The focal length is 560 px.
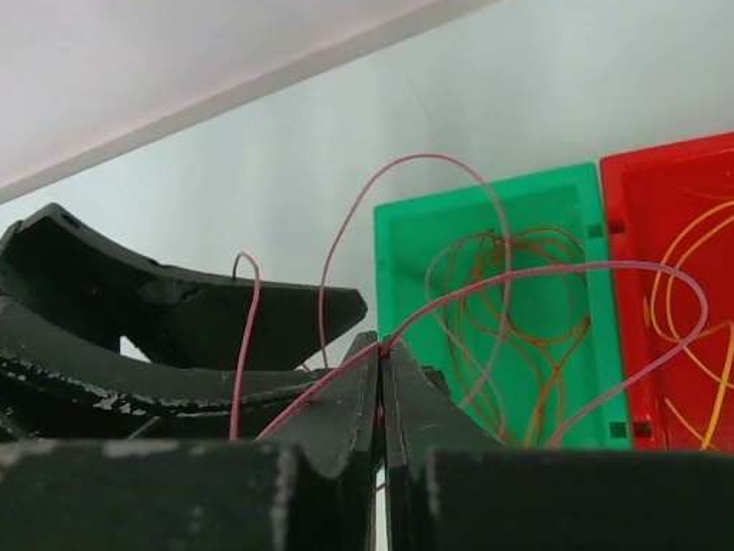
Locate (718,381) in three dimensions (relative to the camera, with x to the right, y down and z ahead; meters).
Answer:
(0.181, 0.054, 0.279)

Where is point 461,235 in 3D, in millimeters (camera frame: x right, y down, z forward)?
(56, -24, 332)

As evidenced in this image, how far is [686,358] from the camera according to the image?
0.946 ft

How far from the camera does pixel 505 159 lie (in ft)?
1.207

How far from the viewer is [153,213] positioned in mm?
537

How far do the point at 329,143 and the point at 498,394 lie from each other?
0.770 ft

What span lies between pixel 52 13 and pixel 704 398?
0.505 meters

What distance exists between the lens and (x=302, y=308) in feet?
0.733

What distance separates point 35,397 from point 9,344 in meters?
0.013

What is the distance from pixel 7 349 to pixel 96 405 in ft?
0.066

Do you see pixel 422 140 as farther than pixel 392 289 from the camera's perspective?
Yes

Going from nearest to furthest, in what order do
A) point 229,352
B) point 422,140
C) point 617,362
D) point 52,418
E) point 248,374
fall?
1. point 52,418
2. point 248,374
3. point 229,352
4. point 617,362
5. point 422,140

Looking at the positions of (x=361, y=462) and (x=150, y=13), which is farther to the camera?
(x=150, y=13)

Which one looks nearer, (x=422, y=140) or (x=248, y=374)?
(x=248, y=374)

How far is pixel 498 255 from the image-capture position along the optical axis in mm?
345

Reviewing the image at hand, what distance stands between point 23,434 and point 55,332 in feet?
0.071

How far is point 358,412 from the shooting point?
9.1cm

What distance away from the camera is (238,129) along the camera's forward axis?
50.2 cm

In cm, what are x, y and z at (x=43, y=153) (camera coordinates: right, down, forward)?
(-35.7, -13.4, 62.6)

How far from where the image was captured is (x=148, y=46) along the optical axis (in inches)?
18.20

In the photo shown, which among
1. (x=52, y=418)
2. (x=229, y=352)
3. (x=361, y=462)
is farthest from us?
(x=229, y=352)

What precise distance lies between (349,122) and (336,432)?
0.385m

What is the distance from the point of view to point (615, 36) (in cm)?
34.6
